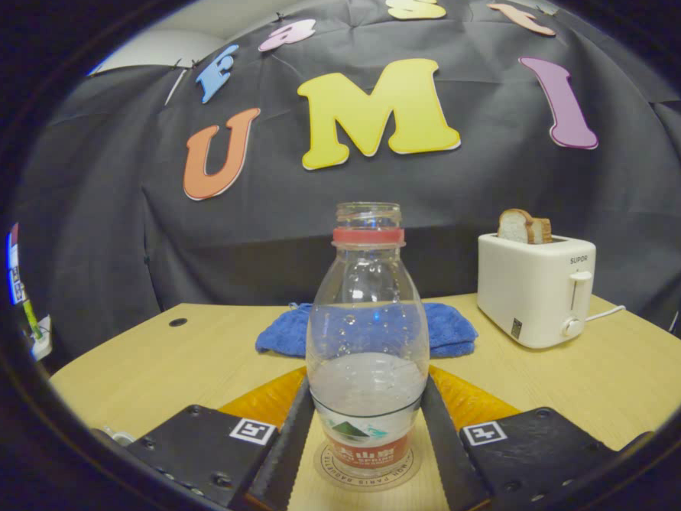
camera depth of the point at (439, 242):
46.3 centimeters
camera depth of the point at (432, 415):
8.4 centimeters
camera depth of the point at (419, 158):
43.4 centimeters
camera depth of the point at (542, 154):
32.1 centimeters
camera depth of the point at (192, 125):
69.6 centimeters
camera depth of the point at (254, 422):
6.6 centimeters
